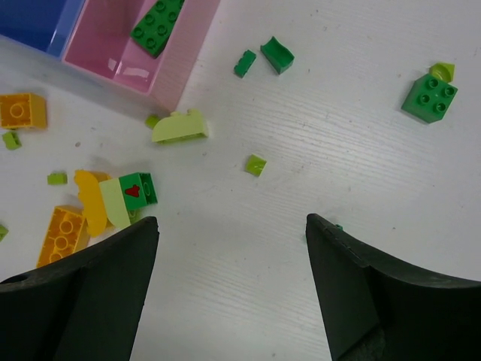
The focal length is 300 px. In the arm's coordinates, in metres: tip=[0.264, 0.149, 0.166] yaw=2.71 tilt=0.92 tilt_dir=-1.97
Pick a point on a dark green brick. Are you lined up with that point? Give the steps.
Dark green brick: at (430, 98)
Spot straight below the gripper: (242, 209)
Gap right in the picture ~ 0.169 m
Gap up in the picture ~ 0.099 m
Picture right, in the arm's axes = (cos(yaw), sin(yaw)) = (cos(2.71), sin(2.71)) = (-0.908, 0.418)
Picture up, in the arm's axes = (-sin(yaw), cos(yaw)) = (-0.418, -0.908)
Move = gap right * picture right + gap up * picture up = 0.169 * (-0.908, 0.418) + 0.099 * (-0.418, -0.908) = (-0.195, -0.019) m
New position = tip + move = (0.264, 0.149) + (-0.195, -0.019) = (0.069, 0.130) m
Length of the move = sqrt((-0.195)**2 + (-0.019)**2) = 0.196 m
Lined up (within 0.02 m)? 0.196 >= 0.02, so no
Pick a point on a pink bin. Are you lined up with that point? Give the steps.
Pink bin: at (102, 49)
Spot straight below the gripper: (242, 209)
Gap right in the picture ~ -0.121 m
Gap up in the picture ~ 0.143 m
Picture right, in the arm's axes = (cos(yaw), sin(yaw)) = (cos(2.71), sin(2.71)) = (-0.908, 0.418)
Picture up, in the arm's axes = (-sin(yaw), cos(yaw)) = (-0.418, -0.908)
Move = gap right * picture right + gap up * picture up = -0.121 * (-0.908, 0.418) + 0.143 * (-0.418, -0.908) = (0.050, -0.180) m
New position = tip + move = (0.264, 0.149) + (0.050, -0.180) = (0.314, -0.031) m
Length of the move = sqrt(0.050**2 + (-0.180)**2) = 0.187 m
Lined up (within 0.02 m)? 0.187 >= 0.02, so no
